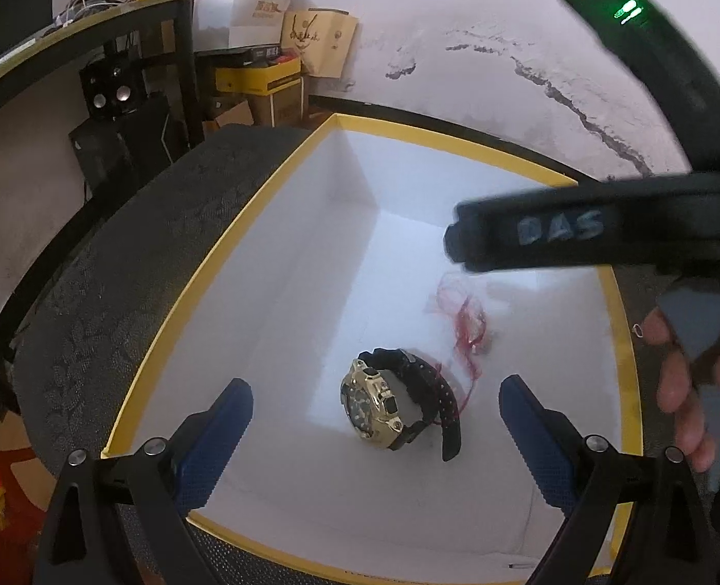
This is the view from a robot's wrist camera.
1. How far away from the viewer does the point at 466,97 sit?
48.3 inches or so.
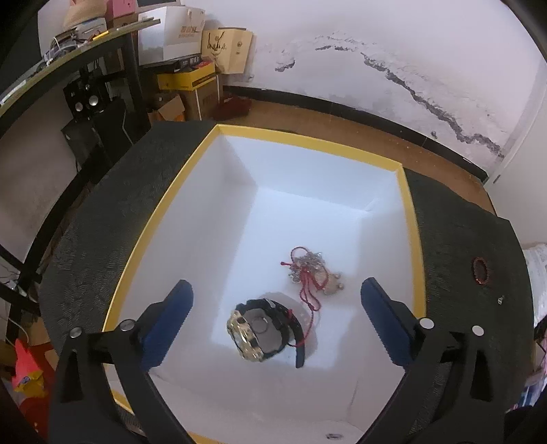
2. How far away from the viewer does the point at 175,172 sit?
13.3 inches or so.
